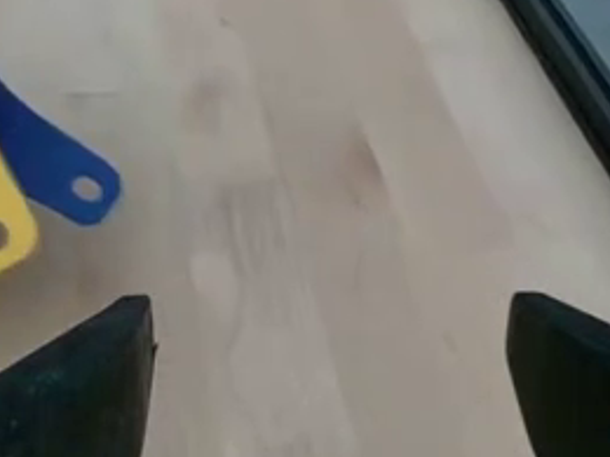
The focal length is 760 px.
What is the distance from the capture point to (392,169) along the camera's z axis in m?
0.36

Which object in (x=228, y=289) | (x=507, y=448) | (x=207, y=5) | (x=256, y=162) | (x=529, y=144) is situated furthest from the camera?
(x=207, y=5)

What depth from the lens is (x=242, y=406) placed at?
0.911 feet

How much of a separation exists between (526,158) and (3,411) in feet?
1.10

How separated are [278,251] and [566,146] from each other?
160mm

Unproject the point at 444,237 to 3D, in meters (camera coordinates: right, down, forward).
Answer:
(0.060, 0.004, 0.338)

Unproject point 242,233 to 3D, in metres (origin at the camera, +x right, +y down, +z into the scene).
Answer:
(-0.027, 0.002, 0.325)

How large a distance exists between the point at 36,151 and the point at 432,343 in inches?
6.67

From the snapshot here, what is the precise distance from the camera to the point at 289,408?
0.918ft

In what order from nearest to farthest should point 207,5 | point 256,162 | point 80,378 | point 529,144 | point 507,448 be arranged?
point 80,378 → point 507,448 → point 256,162 → point 529,144 → point 207,5

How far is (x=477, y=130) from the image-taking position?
15.05 inches

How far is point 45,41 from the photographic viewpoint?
0.38 m

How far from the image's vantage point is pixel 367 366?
11.57 inches

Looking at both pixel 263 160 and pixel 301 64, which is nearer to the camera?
pixel 263 160

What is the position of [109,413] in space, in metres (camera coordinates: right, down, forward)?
(-0.021, 0.020, 0.083)

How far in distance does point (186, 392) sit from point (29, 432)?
0.22 meters

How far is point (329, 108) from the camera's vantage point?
1.240 ft

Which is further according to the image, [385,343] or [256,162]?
[256,162]

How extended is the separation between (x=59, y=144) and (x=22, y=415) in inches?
9.13

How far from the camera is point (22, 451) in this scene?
0.06 m

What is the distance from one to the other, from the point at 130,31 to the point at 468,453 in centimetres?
26.5

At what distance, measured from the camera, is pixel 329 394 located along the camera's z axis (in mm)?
285
